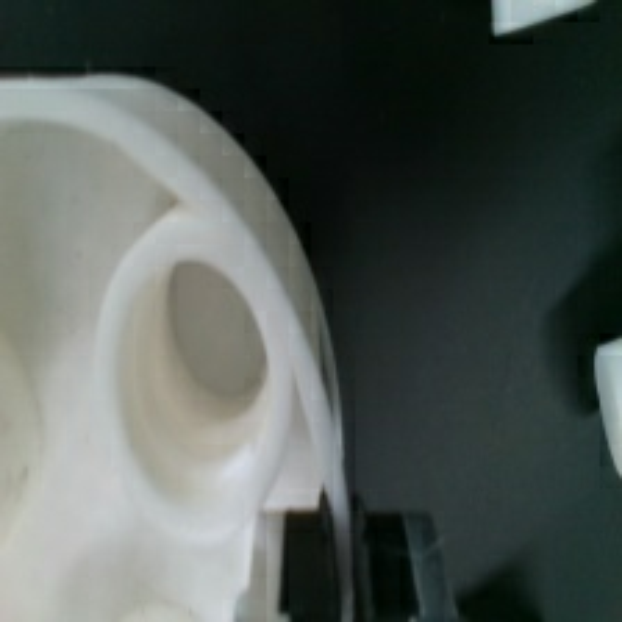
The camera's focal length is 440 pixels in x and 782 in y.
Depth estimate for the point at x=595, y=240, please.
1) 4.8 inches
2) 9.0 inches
1
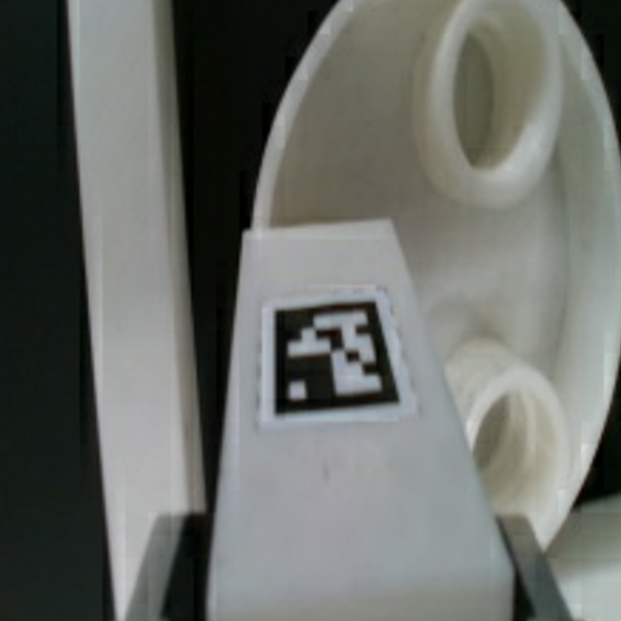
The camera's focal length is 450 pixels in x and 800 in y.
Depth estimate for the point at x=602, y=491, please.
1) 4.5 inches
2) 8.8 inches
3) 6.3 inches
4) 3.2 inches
3
